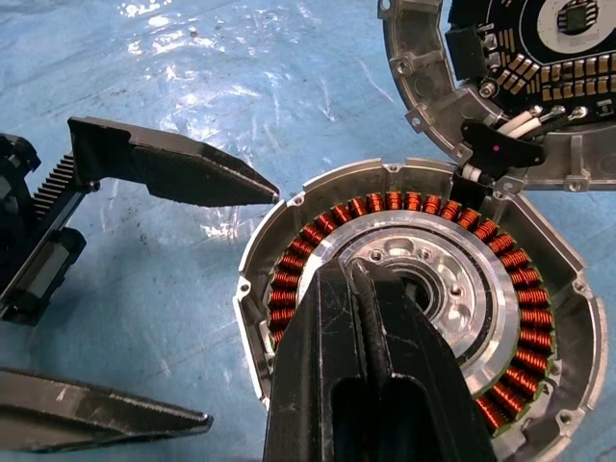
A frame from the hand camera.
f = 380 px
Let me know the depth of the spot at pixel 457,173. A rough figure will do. I'd estimate 12 cm.
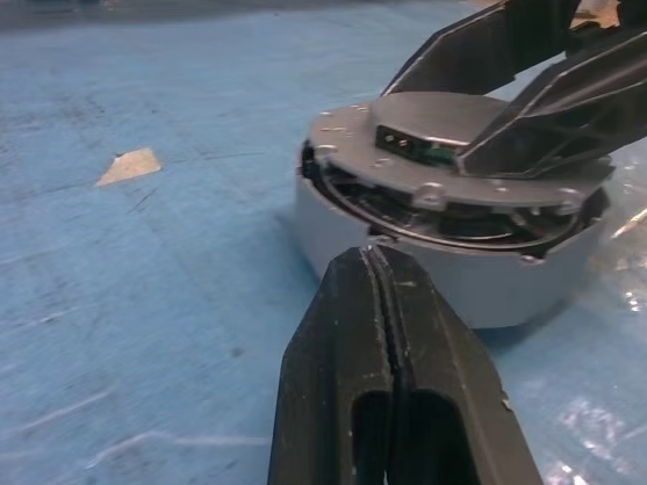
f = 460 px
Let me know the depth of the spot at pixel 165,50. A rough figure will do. I'd estimate 36 cm.
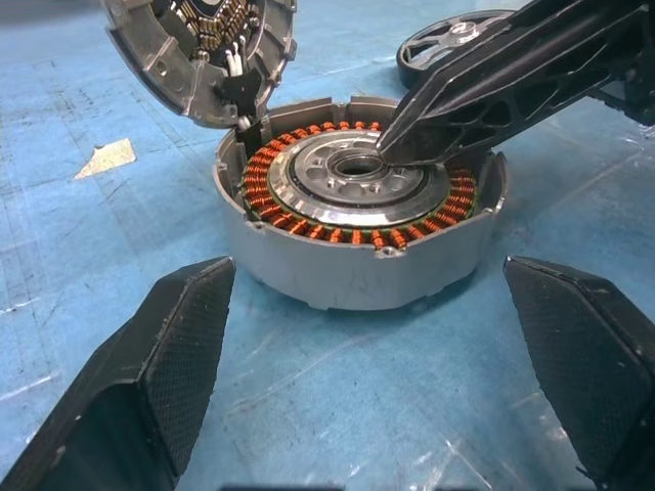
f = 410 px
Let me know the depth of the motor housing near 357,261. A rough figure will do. I'd estimate 10 cm.
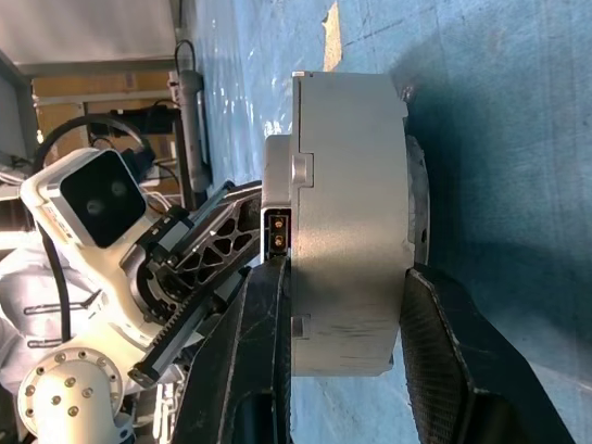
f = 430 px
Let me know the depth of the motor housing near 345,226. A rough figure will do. I'd estimate 9 cm.
